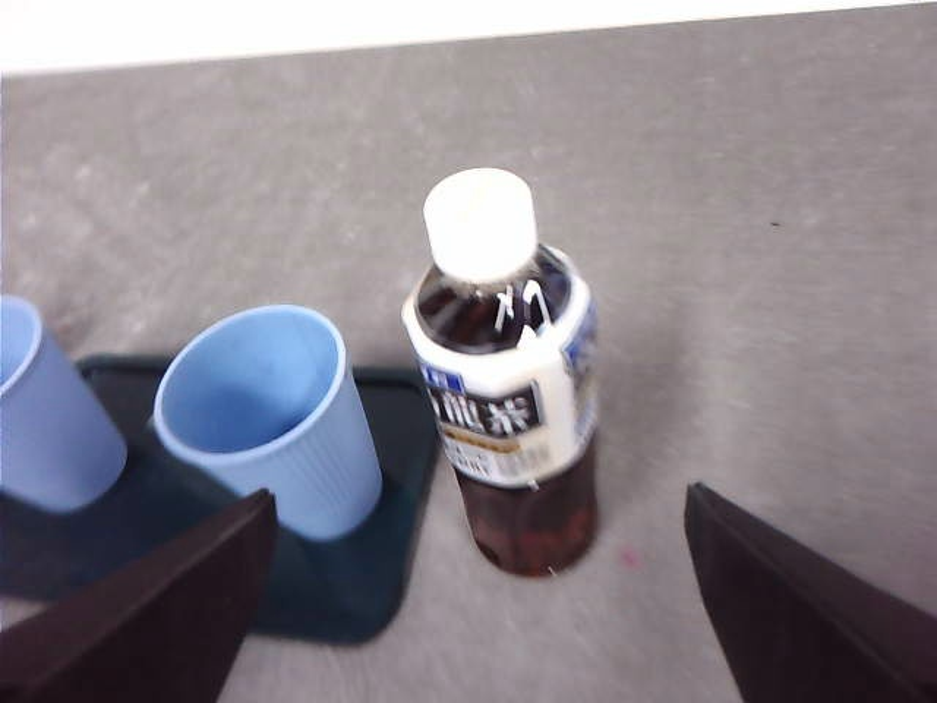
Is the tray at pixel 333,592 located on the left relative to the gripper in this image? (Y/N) Y
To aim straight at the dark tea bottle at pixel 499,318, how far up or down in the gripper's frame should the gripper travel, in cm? 1.1 centimetres up
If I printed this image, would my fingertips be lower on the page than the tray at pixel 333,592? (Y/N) N
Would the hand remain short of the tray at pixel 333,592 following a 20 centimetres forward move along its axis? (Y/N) N
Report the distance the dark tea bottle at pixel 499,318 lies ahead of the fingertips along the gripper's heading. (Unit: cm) approximately 7.8 centimetres
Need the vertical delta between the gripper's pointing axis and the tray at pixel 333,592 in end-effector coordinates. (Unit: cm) 15.6 centimetres down
